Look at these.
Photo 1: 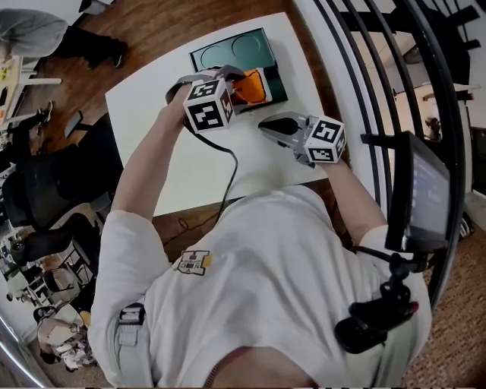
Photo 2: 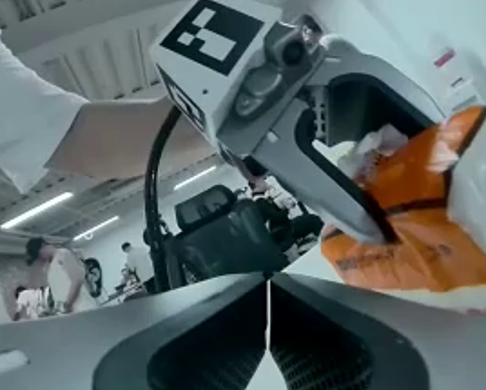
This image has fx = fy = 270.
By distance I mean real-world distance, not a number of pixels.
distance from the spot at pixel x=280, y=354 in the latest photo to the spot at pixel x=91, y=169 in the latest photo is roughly 0.297 metres
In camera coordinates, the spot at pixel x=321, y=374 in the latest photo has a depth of 0.081 metres.
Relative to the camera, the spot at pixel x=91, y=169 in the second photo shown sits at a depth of 0.311 metres.
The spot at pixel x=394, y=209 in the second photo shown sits 0.128 metres from the camera.
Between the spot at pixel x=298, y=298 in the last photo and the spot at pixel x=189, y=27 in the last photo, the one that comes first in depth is the spot at pixel x=298, y=298 in the last photo.
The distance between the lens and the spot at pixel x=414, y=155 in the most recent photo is 0.123 metres.
